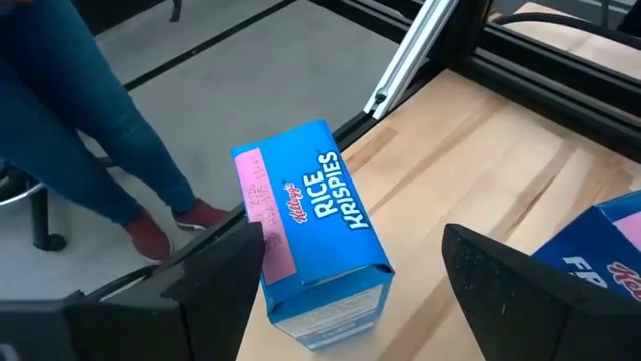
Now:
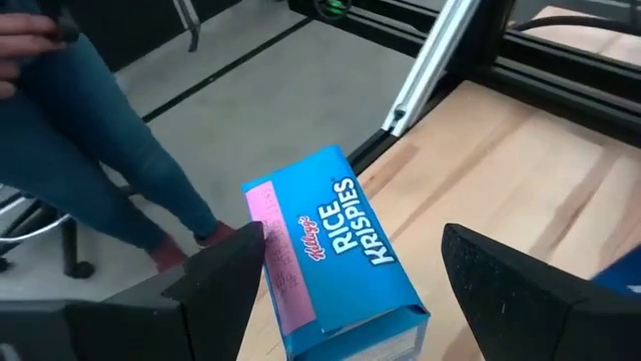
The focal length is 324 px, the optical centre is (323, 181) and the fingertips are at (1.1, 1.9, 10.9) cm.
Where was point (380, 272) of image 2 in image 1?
[355, 235]
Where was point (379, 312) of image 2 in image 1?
[351, 269]
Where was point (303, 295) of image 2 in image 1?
[287, 251]
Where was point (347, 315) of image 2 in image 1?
[322, 271]
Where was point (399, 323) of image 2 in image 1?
[366, 280]
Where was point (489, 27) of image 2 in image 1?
[470, 18]
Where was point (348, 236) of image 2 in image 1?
[329, 202]
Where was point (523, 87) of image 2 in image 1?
[498, 79]
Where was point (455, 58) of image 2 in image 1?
[436, 47]
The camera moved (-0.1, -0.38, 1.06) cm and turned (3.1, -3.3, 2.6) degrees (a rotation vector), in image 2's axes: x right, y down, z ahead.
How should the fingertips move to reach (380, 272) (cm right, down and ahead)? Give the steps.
In image 1: (355, 235)
Lens distortion: small
With the camera's turn undone = (355, 235) rotated by (-3.1, 3.3, -2.6) degrees = (377, 252)
Parallax in y = 252 - 272 = -20 px
Pixels from centre = 252 - 181 = 71 px
Depth = (focal length * move down - pixels from centre * move ahead) / parallax = (324 * (-0.38) - 71 * 1.06) / (-20) = (-123.12 - 75.26) / (-20) = -198.38 / (-20) = 9.9 cm
Right of the camera = (x - centre x) * depth / focal length = (380 - 323) * 9.9 / 324 = 1.7 cm
Down from the camera = (y - centre y) * depth / focal length = (272 - 181) * 9.9 / 324 = 2.8 cm
Offset = (right, down, depth) - fingertips = (1.7, 2.8, 9.9) - (1.1, 1.9, 10.9) = (0.6, 0.9, -1.0) cm
Would the fingertips close on that exact spot? yes
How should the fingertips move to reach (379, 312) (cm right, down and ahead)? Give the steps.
In image 1: (351, 269)
Lens distortion: small
With the camera's turn undone = (351, 269) rotated by (-3.1, 3.3, -2.6) degrees = (375, 287)
Parallax in y = 287 - 312 = -25 px
Pixels from centre = 287 - 181 = 106 px
Depth = (focal length * move down - pixels from centre * move ahead) / parallax = (324 * (-0.38) - 106 * 1.06) / (-25) = (-123.12 - 112.36) / (-25) = -235.48 / (-25) = 9.4 cm
Right of the camera = (x - centre x) * depth / focal length = (379 - 323) * 9.4 / 324 = 1.6 cm
Down from the camera = (y - centre y) * depth / focal length = (312 - 181) * 9.4 / 324 = 3.8 cm
Offset = (right, down, depth) - fingertips = (1.6, 3.8, 9.4) - (1.1, 1.9, 10.9) = (0.5, 1.9, -1.5) cm
Would the fingertips close on that exact spot? maybe
